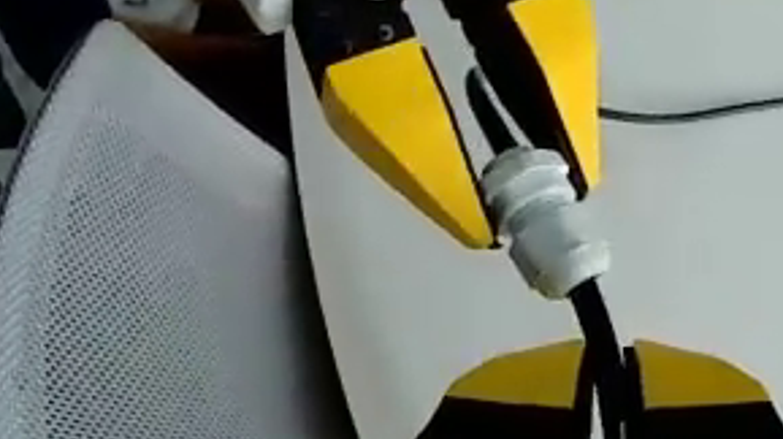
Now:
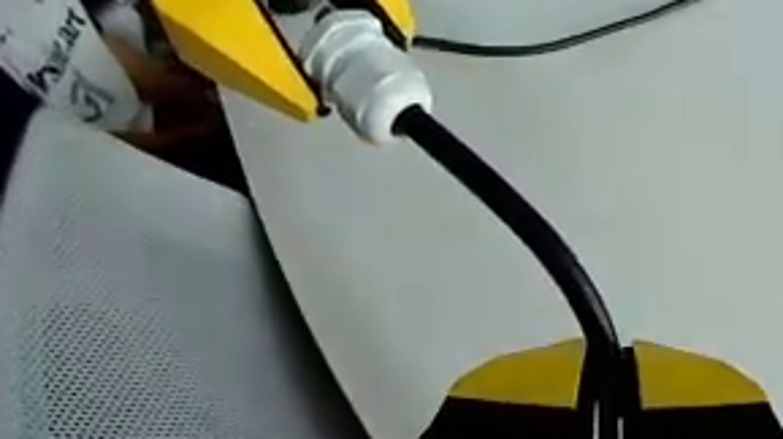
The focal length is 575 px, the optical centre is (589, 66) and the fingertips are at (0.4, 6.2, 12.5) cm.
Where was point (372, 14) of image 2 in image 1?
[562, 158]
